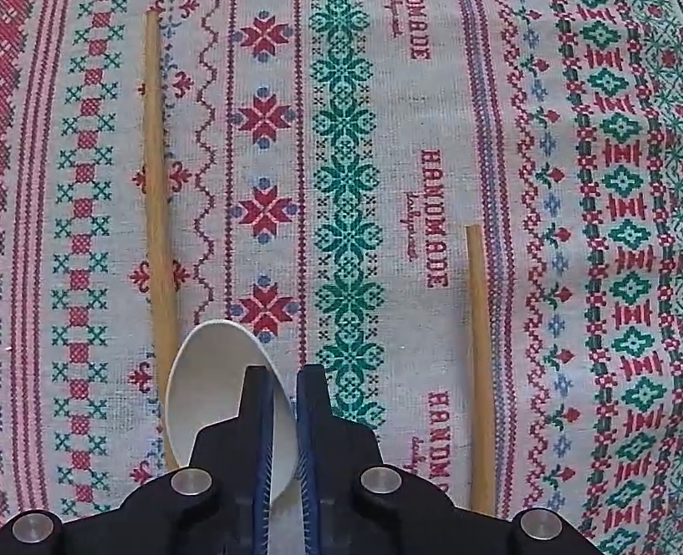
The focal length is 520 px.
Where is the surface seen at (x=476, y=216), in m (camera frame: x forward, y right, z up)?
(0.146, 0.040, 0.017)

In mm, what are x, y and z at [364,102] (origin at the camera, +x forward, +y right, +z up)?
(147, 8, 52)

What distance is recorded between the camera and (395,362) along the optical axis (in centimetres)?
14.3

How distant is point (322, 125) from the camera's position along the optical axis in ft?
0.48

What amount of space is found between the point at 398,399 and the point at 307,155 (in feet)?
0.24

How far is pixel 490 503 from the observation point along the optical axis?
0.14 metres

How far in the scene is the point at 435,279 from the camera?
0.14 m

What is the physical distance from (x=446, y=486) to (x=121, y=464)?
0.10 m

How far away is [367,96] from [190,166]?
0.06m

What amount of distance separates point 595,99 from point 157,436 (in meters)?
0.17

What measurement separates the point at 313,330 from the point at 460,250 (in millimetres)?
47

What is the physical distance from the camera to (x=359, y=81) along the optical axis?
0.15 meters

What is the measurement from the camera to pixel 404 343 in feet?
0.47

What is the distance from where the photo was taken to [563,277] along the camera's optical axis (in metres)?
0.15

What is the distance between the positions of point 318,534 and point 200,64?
0.13 m

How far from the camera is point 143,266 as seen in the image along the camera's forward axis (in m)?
0.14

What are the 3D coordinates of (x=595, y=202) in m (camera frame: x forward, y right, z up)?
(0.148, 0.081, 0.022)

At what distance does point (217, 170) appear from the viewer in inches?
5.68
